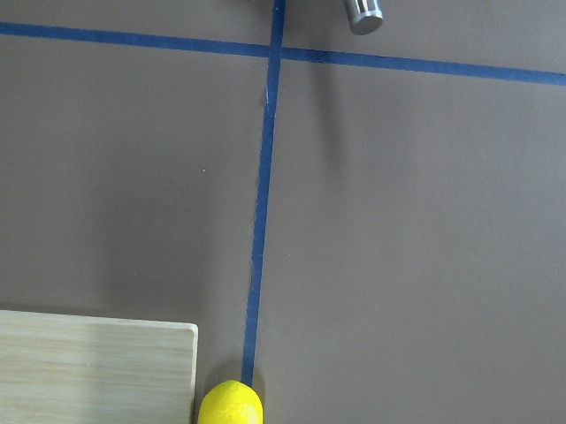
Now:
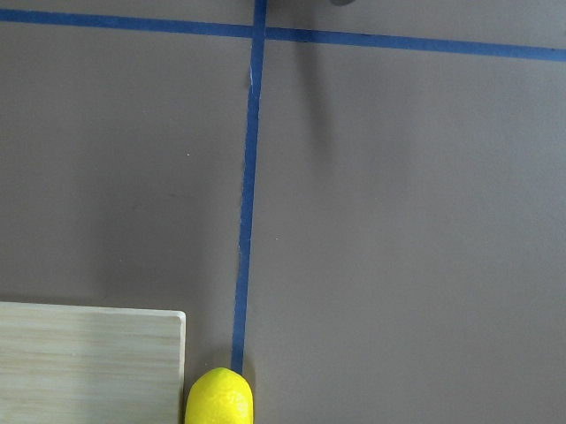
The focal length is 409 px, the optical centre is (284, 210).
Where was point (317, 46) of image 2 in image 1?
[331, 66]
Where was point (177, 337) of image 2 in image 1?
[189, 350]
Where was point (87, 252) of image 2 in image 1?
[102, 263]
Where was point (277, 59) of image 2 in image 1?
[292, 79]
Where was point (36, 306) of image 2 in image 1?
[52, 317]
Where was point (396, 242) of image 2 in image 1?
[405, 259]
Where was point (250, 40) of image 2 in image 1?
[267, 59]
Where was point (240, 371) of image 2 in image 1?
[251, 383]
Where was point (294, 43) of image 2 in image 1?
[309, 63]
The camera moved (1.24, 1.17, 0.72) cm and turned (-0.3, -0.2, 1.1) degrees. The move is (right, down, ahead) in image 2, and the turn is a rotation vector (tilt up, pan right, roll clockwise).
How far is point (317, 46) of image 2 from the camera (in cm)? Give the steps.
Same point in image 1: (331, 66)
Lens distortion: small
Corrected for the turn = (331, 66) rotated by (0.3, 0.2, -1.1) degrees = (330, 63)
Disparity in y = 63 - 46 = 17 px
Pixels from centre = 63 - 210 = -147 px
Depth = (focal length · move down - pixels from centre · move ahead) / disparity = (409 · 1.17 - (-147) · 0.72) / 17 = (478.53 - (-105.84)) / 17 = 584.37 / 17 = 34.4 cm
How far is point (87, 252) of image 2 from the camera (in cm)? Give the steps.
Same point in image 1: (102, 263)
Lens distortion: small
Corrected for the turn = (102, 263) rotated by (0.3, 0.2, -1.1) degrees = (105, 264)
Disparity in x = 105 - 87 = 18 px
Pixels from centre = 105 - 284 = -179 px
Depth = (focal length · move right - pixels from centre · move ahead) / disparity = (409 · 1.24 - (-179) · 0.72) / 18 = (507.16 - (-128.88)) / 18 = 636.04 / 18 = 35.3 cm
